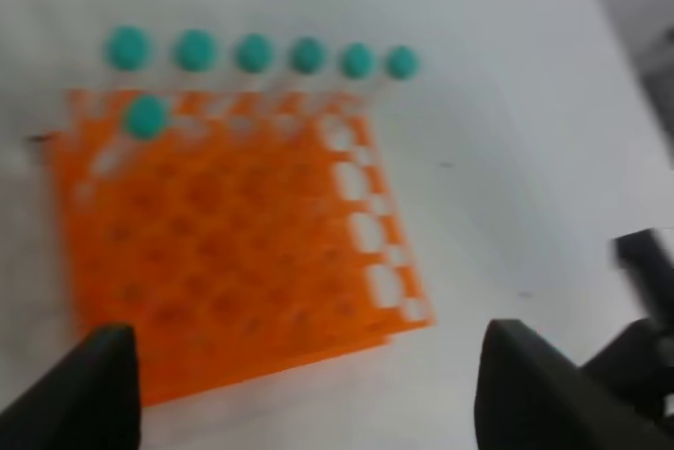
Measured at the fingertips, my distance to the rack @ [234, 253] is 317 millimeters.
